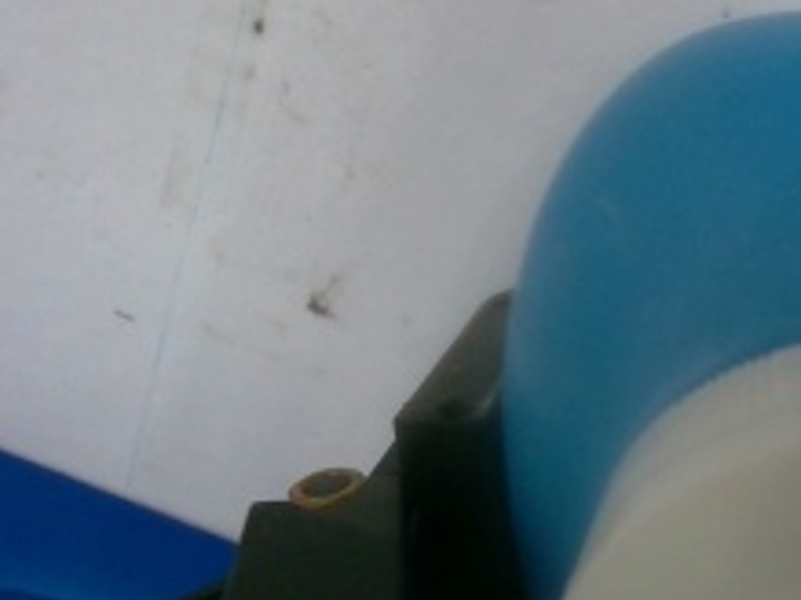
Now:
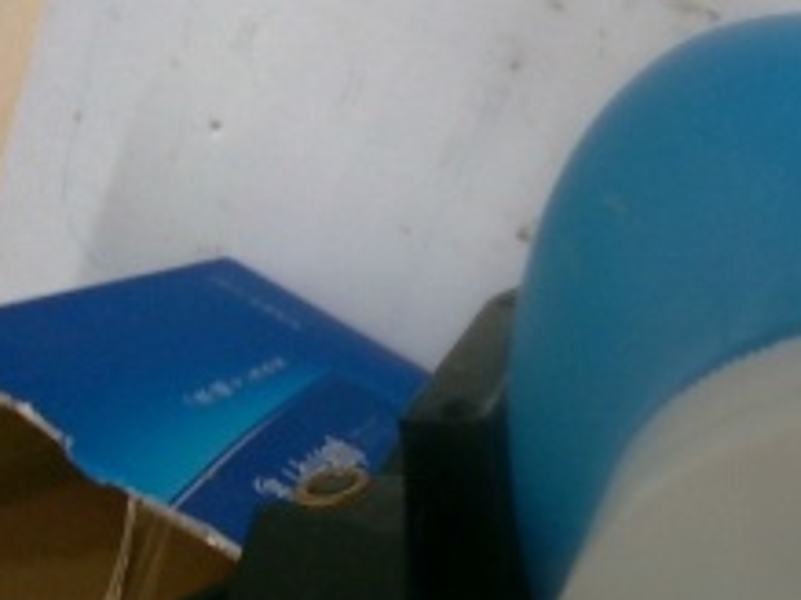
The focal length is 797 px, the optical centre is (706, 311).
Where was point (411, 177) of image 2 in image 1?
[118, 231]
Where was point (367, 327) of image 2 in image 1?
[94, 474]
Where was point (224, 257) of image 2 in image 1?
out of view
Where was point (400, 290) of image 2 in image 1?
[136, 413]
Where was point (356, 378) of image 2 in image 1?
[44, 585]
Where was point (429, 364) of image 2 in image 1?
[204, 519]
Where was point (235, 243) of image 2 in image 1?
out of view
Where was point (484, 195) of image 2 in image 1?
[244, 249]
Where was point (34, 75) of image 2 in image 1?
out of view
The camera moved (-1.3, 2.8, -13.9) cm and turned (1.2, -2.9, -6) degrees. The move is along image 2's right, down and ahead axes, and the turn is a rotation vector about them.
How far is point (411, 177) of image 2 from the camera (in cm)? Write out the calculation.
Same point in image 1: (118, 231)
Lens distortion: small
Corrected for the turn = (118, 231) rotated by (-1.2, 2.9, 6) degrees = (190, 194)
Parallax in x = 190 - 411 = -221 px
Pixels from centre = 190 - 706 = -516 px
Depth = (focal length * move right - pixels from centre * move ahead) / parallax = (797 * (-1.3) - (-516) * (-13.9)) / (-221) = (-1036.1 - 7172.4) / (-221) = -8208.5 / (-221) = 37.1 cm
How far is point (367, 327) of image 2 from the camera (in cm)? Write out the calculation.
Same point in image 1: (94, 474)
Lens distortion: too large to triangulate
Estimated depth ≈ 38.8 cm
